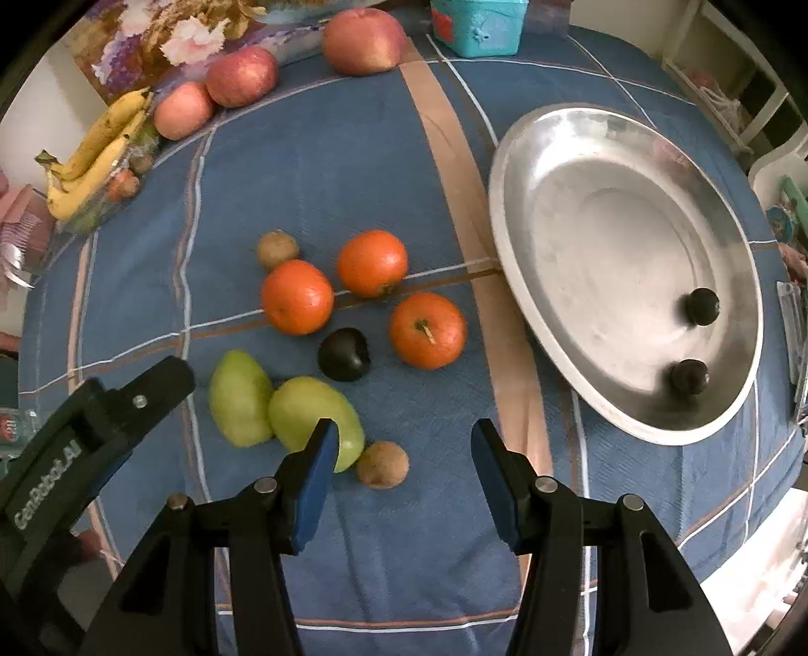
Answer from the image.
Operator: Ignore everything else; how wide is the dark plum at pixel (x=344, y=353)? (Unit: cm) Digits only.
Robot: 2.7
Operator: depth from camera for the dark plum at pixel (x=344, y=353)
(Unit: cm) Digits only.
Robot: 15.0
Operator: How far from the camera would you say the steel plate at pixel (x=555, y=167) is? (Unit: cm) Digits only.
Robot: 16.8
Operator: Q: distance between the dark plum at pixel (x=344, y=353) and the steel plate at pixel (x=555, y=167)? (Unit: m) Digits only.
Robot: 0.185
